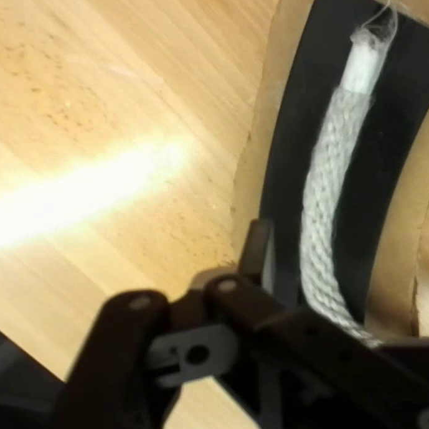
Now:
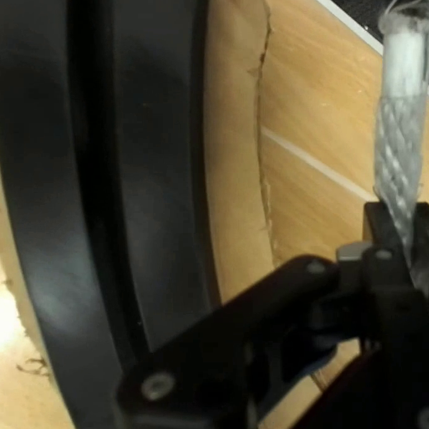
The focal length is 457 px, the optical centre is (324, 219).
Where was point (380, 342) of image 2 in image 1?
on the gripper
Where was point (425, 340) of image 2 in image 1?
on the gripper
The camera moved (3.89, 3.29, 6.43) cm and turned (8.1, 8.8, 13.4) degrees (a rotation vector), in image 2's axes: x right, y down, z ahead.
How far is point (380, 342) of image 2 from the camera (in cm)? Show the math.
Match in image 1: it moves with the camera, so can't triangulate
Estimated depth ≈ 8.7 cm
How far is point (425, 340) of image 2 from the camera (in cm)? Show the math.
Match in image 1: it moves with the camera, so can't triangulate
Estimated depth ≈ 8.7 cm
